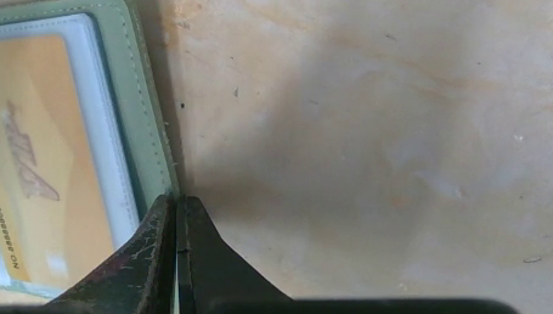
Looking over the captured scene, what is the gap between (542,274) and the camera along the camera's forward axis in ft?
0.409

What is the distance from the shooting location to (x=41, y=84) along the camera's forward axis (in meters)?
0.144

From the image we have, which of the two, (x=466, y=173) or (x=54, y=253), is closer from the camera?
(x=466, y=173)

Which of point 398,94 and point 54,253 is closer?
point 398,94

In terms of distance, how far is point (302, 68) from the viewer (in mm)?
125

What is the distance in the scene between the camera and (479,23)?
0.110 metres

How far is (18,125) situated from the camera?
0.153 meters

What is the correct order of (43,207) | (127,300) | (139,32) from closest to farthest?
1. (127,300)
2. (139,32)
3. (43,207)

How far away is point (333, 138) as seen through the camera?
129 mm

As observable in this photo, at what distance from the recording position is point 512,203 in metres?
0.121

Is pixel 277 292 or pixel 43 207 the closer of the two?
pixel 277 292

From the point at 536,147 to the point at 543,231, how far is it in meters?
0.019

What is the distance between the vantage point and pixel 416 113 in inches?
4.73

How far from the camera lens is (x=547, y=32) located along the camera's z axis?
10.6 cm

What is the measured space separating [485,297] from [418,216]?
2.4 centimetres

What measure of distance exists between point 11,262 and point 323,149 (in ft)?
0.399

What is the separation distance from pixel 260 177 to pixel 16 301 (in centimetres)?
12.7

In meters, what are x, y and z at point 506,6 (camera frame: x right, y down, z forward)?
(0.044, -0.029, 0.107)

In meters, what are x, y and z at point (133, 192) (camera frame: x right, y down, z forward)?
(-0.041, 0.010, 0.147)

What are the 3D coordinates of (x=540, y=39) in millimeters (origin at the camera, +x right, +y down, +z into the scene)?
(50, -22, 107)

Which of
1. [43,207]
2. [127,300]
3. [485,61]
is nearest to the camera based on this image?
[127,300]

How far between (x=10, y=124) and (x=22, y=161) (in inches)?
0.48

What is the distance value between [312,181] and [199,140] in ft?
0.105
